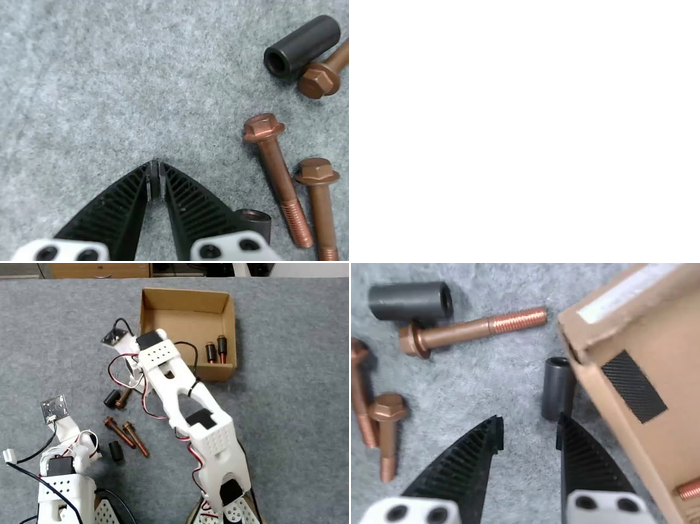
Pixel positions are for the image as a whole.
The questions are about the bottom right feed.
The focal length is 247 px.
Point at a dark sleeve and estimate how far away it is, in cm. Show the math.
Position in the image: (558, 396)
Endpoints: (556, 421), (562, 357)
Span in pixels = √((562 − 556)² + (421 − 357)²) = 64 px
Actual span ≈ 3.6 cm
Depth = focal length × actual span / span in pixels = 247 × 3.6 / 64 = 13.9 cm
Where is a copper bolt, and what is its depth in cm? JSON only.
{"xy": [471, 330], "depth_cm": 12.3}
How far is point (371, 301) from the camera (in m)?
0.11
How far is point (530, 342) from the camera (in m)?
0.13
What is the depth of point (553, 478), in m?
0.18
